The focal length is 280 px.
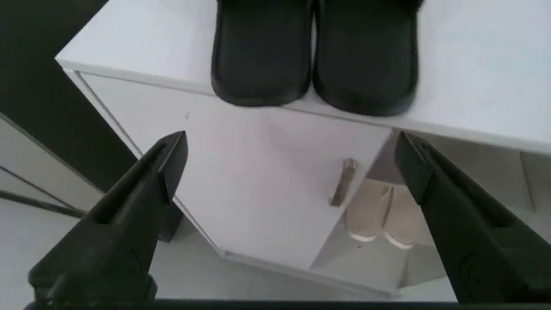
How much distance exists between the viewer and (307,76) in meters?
0.250

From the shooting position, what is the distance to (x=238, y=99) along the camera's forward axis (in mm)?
247

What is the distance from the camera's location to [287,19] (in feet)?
0.867

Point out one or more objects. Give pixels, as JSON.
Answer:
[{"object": "black slippers", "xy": [336, 48]}, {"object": "handle", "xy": [345, 182]}]

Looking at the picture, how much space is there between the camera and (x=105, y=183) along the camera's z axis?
0.641m

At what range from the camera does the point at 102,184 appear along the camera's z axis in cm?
63.4

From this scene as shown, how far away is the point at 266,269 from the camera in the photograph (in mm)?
884

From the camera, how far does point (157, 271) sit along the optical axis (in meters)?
0.906

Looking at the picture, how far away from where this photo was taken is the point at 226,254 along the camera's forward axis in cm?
92.0
